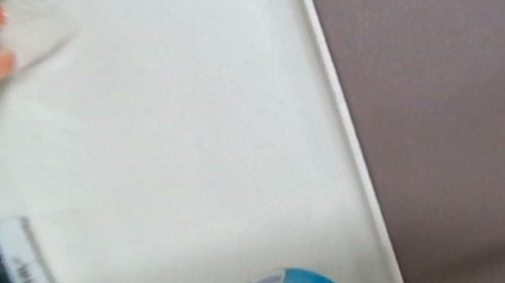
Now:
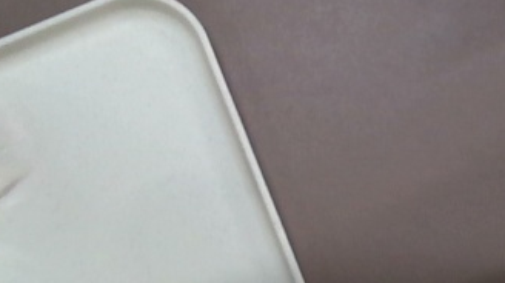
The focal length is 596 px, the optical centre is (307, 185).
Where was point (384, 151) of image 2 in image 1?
[462, 23]
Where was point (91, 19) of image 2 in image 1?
out of view
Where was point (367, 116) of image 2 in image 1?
out of view
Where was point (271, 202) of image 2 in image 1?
[334, 72]
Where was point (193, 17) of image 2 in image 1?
out of view
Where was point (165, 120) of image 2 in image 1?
out of view
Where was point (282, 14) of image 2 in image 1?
out of view
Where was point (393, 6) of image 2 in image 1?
out of view
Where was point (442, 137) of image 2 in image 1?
out of view
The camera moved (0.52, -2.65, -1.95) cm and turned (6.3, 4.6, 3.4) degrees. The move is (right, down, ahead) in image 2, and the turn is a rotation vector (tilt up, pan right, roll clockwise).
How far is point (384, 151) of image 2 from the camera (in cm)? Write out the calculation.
In image 1: (462, 23)
Lens distortion: small
Without the rotation = (462, 23) rotated by (-6.3, -4.6, -3.4) degrees = (401, 87)
Disparity in y = 87 - 151 = -64 px
Pixels from centre = 87 - 185 = -98 px
Depth = (focal length * move down - pixels from centre * move ahead) / disparity = (596 * (-2.65) - (-98) * (-1.95)) / (-64) = (-1579.4 - 191.1) / (-64) = -1770.5 / (-64) = 27.7 cm
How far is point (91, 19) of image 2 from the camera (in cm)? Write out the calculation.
In image 1: out of view, so can't triangulate
Depth by eye ≈ 26.8 cm
